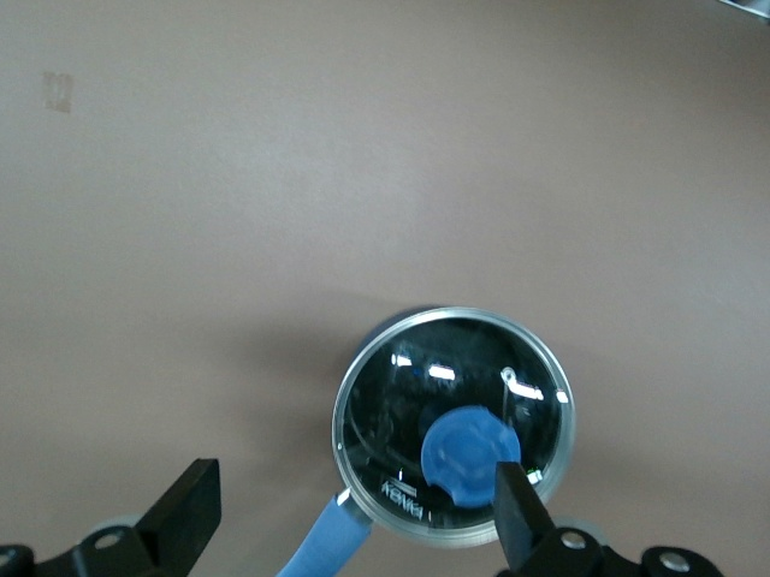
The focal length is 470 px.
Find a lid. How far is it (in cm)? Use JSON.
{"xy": [463, 372], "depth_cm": 37.9}
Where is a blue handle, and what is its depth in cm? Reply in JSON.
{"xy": [338, 534], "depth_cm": 33.0}
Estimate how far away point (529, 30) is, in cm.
39.2
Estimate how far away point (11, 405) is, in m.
0.384
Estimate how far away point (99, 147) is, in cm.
37.3
